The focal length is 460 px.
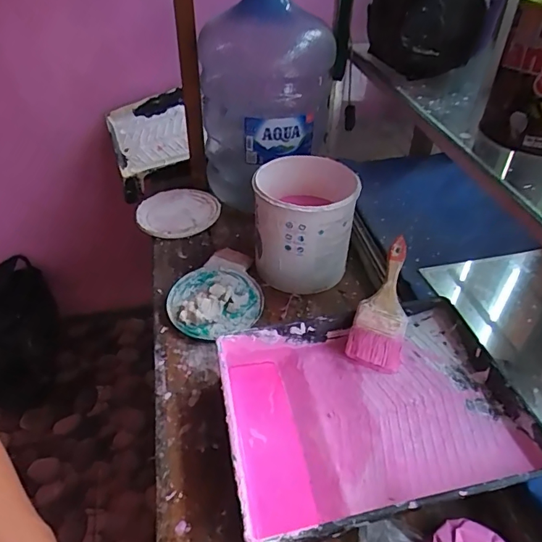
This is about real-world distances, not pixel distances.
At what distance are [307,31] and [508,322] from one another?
0.839 metres

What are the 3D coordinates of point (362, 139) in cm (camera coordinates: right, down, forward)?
(24.7, -35.5, 124.3)

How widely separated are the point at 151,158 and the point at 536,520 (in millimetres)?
1077

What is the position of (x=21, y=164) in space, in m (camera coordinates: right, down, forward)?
(-0.789, -0.337, 1.453)

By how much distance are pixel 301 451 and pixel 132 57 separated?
3.582 ft

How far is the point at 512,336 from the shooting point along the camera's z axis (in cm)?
114.0

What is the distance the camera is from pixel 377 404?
0.600 m

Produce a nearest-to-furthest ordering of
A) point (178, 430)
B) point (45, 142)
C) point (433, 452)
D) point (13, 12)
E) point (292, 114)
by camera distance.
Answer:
point (433, 452) < point (178, 430) < point (292, 114) < point (13, 12) < point (45, 142)

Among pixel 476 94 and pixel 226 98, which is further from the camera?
pixel 226 98

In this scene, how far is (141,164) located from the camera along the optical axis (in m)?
1.170

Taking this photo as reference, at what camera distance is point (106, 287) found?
1590mm

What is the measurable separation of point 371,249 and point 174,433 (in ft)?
1.590

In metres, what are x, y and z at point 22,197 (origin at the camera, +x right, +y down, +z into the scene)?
(-0.808, -0.238, 1.492)

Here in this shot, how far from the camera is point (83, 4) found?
3.779 feet

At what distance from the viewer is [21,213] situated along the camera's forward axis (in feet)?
4.930

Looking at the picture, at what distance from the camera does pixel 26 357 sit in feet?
4.778

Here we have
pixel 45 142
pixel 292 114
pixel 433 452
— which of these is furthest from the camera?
pixel 45 142

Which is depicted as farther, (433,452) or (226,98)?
(226,98)

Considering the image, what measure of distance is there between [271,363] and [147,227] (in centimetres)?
44.9

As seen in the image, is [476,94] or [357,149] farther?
[357,149]

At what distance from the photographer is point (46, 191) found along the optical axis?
1.485 meters

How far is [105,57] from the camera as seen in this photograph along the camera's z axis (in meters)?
1.247

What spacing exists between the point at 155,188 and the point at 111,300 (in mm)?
647
